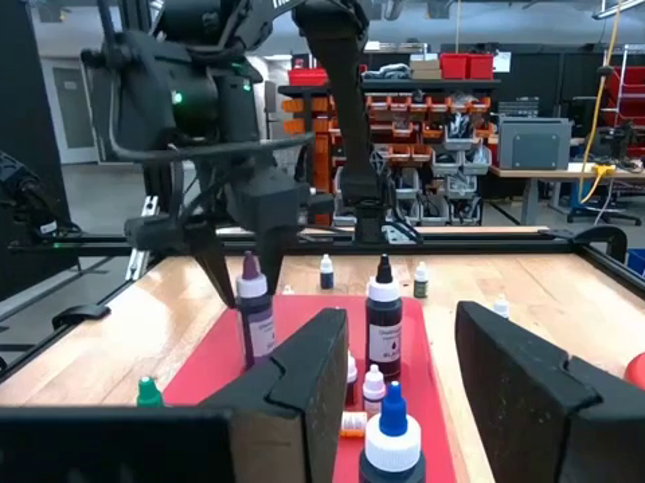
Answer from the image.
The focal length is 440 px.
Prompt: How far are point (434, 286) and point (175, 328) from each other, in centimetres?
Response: 34.9 centimetres

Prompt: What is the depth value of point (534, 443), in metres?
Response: 0.066 metres

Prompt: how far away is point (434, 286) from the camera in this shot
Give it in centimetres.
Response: 61.8 centimetres

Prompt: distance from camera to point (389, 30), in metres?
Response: 3.473 metres

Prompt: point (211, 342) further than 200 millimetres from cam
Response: yes

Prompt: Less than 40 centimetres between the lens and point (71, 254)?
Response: no

